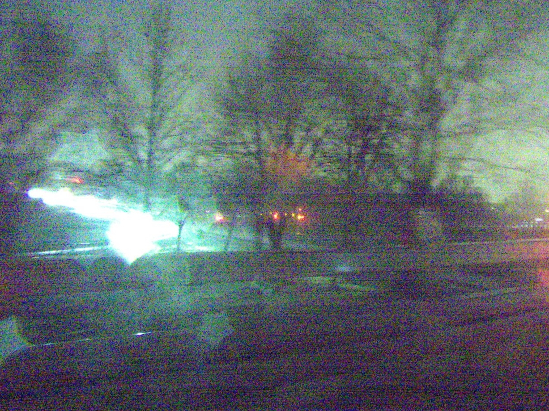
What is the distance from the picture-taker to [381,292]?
1148 cm

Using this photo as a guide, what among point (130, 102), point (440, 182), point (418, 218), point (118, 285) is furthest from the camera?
point (130, 102)

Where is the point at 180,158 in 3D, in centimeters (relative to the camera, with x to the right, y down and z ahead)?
(-499, -246, 2486)

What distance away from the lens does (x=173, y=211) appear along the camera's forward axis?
5257 centimetres

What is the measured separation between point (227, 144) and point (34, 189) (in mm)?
8506

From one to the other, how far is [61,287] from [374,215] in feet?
57.9

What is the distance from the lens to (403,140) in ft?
38.4

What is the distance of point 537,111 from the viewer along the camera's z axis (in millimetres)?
11978

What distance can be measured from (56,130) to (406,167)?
11.8 metres

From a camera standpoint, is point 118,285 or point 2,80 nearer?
point 2,80

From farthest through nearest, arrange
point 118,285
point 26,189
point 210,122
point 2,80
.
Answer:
point 118,285 > point 210,122 > point 26,189 > point 2,80

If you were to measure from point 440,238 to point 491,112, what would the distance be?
8.18m

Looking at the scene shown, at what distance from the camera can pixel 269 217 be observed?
2650cm

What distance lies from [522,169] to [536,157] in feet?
1.71

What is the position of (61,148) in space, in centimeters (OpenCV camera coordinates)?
(-664, -171, 1502)

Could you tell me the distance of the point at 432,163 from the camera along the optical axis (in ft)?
41.4

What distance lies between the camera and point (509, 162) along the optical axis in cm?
1331

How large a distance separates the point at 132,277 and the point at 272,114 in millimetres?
18407

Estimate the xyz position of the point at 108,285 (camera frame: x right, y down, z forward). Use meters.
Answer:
(-8.14, 3.84, 23.16)

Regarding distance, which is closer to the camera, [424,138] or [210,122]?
[424,138]

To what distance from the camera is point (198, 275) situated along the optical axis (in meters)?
28.9

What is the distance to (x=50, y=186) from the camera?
50.1 feet
